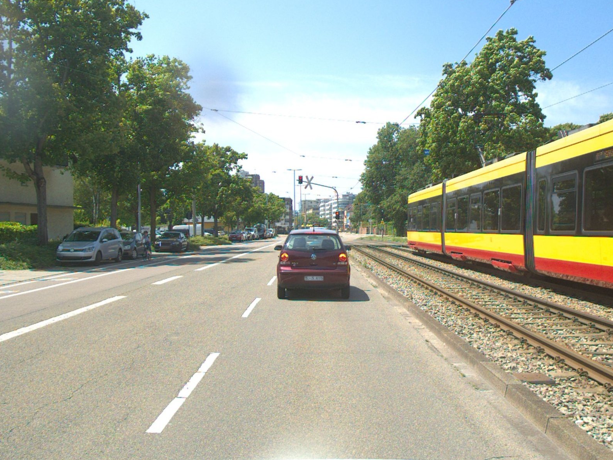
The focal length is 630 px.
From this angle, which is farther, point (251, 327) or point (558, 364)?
point (251, 327)

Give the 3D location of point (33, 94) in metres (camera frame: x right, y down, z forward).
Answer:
(-12.24, -5.78, 28.45)

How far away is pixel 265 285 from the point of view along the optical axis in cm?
1678

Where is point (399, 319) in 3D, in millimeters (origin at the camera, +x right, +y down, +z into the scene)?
(1582, 1449, 10611)

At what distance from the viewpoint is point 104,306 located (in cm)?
1228

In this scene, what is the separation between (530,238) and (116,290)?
10.4 meters

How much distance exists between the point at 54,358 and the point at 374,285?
10656mm

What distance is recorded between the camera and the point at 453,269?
75.9ft

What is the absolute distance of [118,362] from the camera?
7259 millimetres

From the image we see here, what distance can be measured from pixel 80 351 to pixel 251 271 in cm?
1453

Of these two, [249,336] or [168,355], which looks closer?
[168,355]

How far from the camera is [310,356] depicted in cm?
749

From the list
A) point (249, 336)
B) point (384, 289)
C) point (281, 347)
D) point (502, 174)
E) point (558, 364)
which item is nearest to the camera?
point (558, 364)

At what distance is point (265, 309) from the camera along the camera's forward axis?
39.5 ft

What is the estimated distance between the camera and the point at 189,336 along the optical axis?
29.4 feet

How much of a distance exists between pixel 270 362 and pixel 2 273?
20785mm

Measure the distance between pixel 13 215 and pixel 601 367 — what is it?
43284mm

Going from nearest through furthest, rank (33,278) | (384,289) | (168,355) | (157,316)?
(168,355) → (157,316) → (384,289) → (33,278)

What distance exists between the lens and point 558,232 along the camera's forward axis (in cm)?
1363

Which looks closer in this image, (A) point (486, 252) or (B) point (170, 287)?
(B) point (170, 287)

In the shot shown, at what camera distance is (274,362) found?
727cm

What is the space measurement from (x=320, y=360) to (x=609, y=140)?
7564mm

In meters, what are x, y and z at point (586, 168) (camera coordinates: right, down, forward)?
(5.62, -1.18, 12.39)
